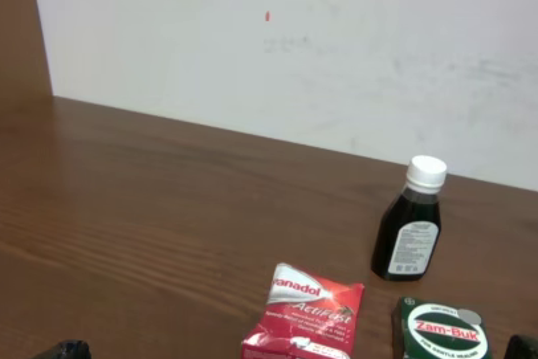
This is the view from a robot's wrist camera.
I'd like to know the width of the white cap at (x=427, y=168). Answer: around 1.1 in
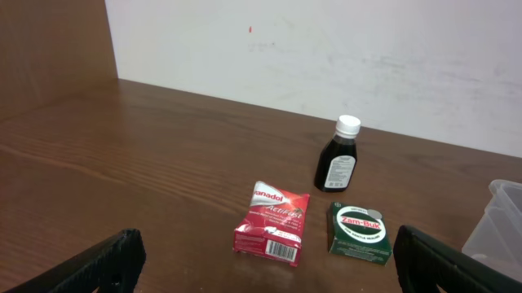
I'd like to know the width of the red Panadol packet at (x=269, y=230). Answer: around 2.4 in
